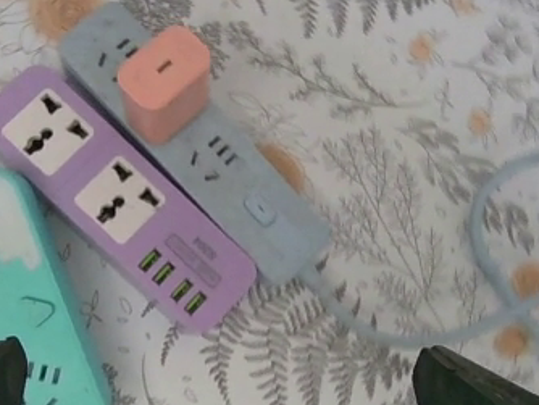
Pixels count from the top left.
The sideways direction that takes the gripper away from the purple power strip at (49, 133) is right.
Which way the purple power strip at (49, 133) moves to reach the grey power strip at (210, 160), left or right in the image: right.
